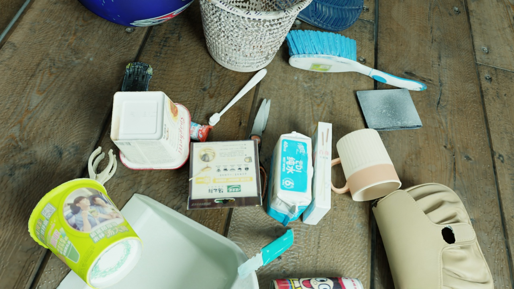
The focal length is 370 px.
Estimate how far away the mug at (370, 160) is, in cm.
65.5
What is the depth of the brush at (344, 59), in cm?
79.2
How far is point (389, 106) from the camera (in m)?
0.75
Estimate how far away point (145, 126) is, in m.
0.53
